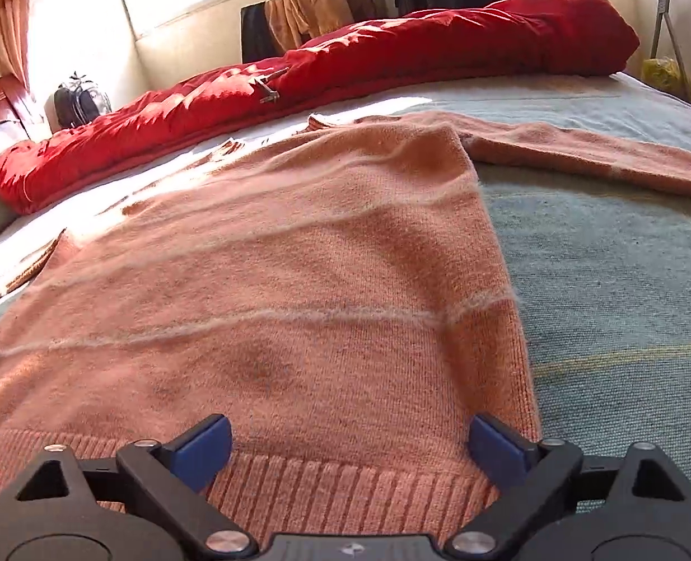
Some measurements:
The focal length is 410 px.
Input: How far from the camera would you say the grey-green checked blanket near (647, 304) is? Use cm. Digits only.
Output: 16.6
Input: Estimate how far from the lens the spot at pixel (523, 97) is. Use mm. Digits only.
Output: 529
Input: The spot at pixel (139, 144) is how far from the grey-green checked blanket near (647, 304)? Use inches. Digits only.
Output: 38.3
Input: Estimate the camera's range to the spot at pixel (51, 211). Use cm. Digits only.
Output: 79.5
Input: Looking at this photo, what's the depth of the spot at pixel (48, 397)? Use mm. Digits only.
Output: 206
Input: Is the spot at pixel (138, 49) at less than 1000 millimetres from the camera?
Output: No.
